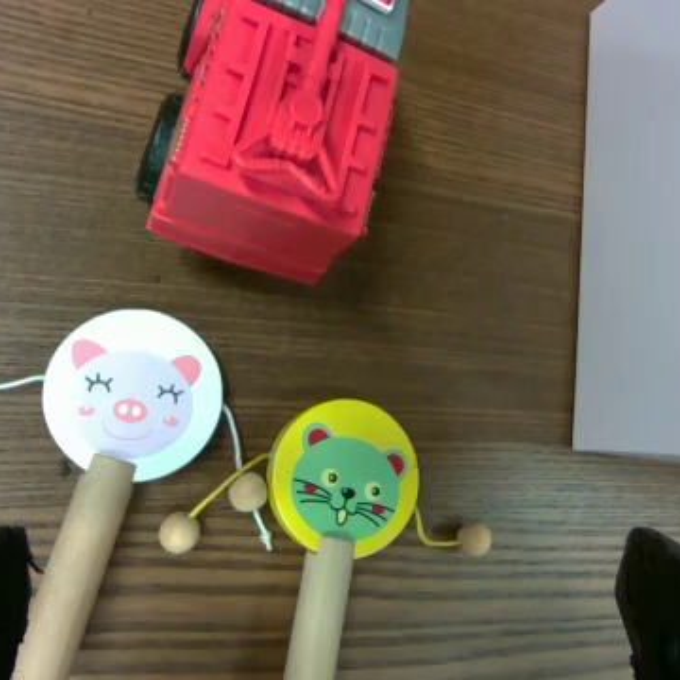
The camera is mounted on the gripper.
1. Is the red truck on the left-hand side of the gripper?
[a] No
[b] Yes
[b] Yes
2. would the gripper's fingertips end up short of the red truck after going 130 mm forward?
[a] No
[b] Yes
[a] No
